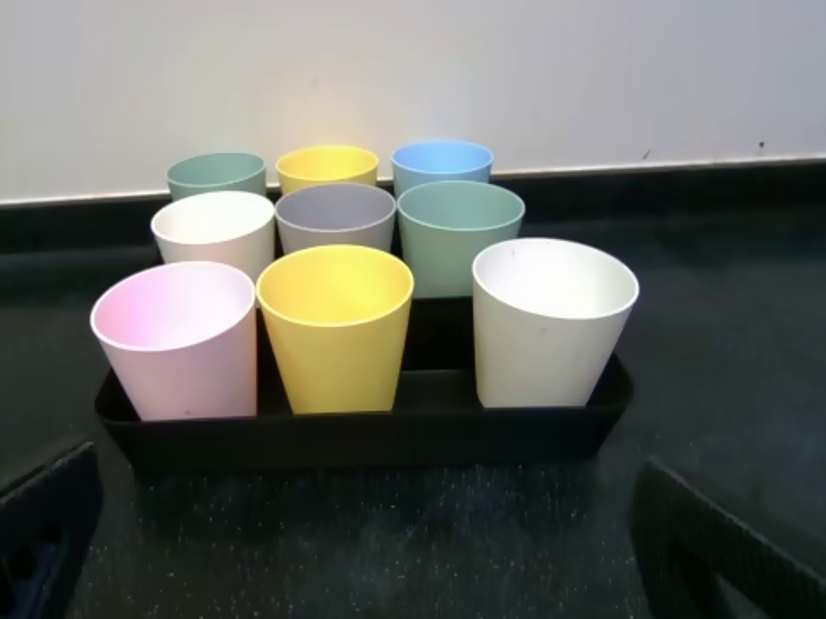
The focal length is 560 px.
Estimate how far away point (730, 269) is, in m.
0.444
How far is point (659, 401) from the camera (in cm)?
32.3
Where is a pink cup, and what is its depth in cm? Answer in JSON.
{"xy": [172, 317], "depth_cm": 29.2}
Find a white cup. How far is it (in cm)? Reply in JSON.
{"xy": [556, 291], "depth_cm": 29.6}
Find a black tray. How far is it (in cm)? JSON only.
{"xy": [441, 430], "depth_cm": 27.3}
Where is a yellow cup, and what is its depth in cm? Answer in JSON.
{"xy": [334, 289], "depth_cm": 30.8}
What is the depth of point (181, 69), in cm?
45.3
